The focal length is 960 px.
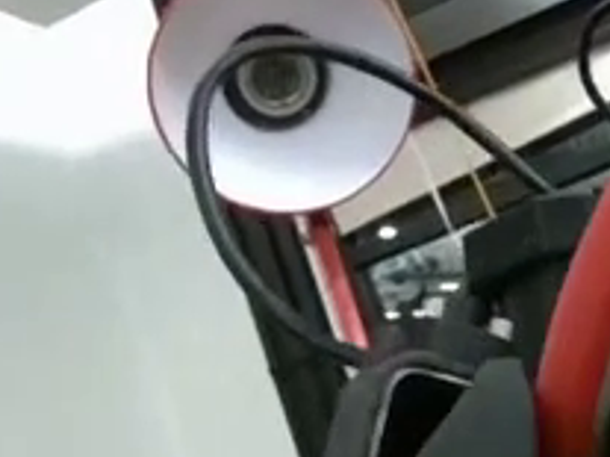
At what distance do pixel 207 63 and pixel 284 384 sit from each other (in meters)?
0.22

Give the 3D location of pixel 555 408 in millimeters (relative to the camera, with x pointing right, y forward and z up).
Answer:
(24, 88, -17)

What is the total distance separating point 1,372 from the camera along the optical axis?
9.729 ft

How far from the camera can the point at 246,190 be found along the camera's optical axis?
0.48 meters

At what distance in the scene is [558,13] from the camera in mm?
3303

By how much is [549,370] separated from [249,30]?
40.8cm

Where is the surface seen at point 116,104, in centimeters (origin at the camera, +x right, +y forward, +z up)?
(-66.4, 364.3, 44.9)

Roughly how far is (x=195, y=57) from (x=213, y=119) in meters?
0.04

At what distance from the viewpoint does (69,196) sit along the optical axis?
345.0cm

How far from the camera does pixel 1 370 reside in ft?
9.74

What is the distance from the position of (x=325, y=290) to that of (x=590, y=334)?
494 mm

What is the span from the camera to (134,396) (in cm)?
330.2

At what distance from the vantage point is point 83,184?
3537mm

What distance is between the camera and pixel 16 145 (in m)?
3.37

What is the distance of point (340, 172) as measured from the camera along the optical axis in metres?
0.49

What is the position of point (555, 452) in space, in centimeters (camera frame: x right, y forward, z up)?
(2.4, 8.7, -2.1)

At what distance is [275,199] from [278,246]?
120mm
